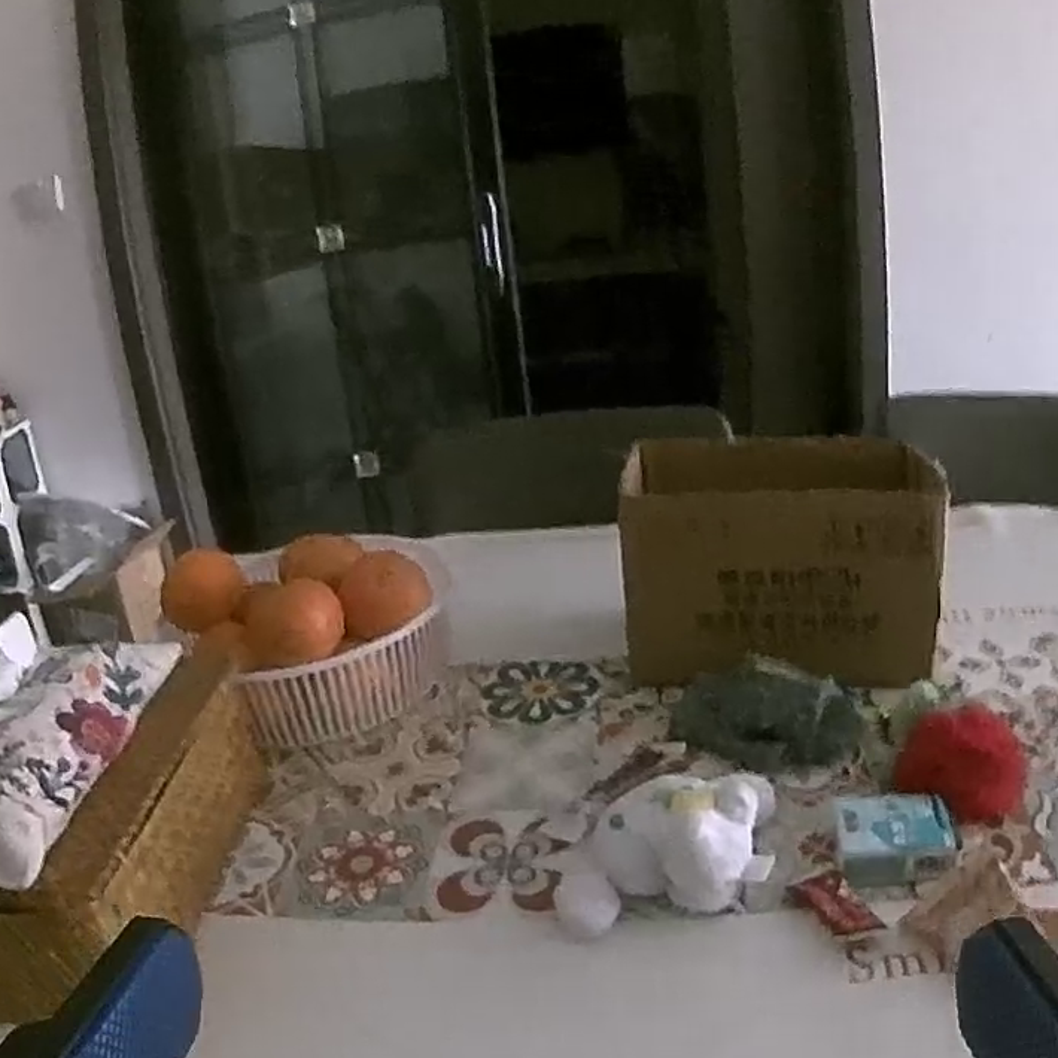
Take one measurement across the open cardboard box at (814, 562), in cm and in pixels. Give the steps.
Actual size ≈ 23.4 cm
Endpoints: (622, 562), (945, 562)
Size in pixels = 945 − 622 = 323 px
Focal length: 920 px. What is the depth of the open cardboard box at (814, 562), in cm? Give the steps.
Distance = focal length × actual size ÷ size in pixels = 920 × 23.4 ÷ 323 = 66.7 cm
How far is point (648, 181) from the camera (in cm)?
174.0
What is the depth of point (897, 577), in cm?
62.5
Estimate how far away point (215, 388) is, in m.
1.901
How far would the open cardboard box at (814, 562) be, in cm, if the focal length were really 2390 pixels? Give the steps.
Distance = focal length × actual size ÷ size in pixels = 2390 × 23.4 ÷ 323 = 173.1 cm
